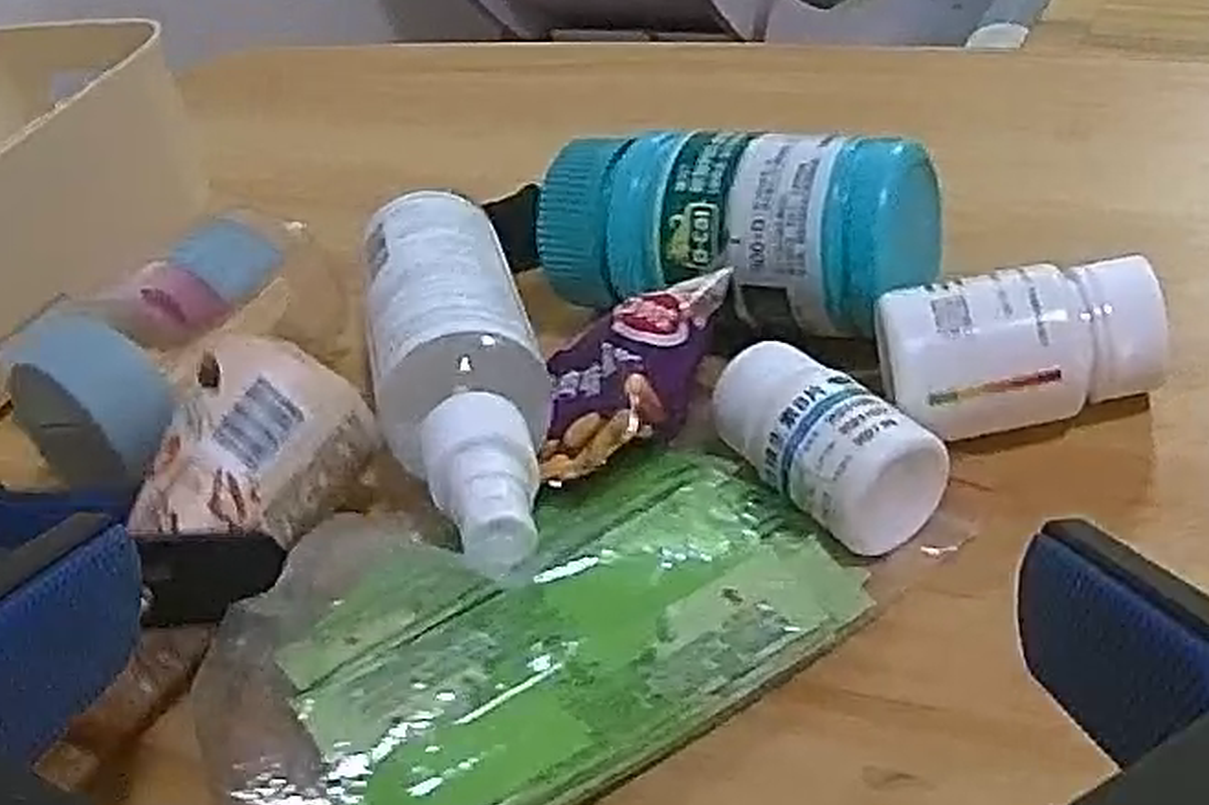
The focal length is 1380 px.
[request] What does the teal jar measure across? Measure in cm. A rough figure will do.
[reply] 4 cm
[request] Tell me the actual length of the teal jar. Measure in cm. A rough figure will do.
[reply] 10 cm
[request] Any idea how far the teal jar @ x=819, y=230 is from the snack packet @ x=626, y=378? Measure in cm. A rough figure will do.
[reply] 5 cm
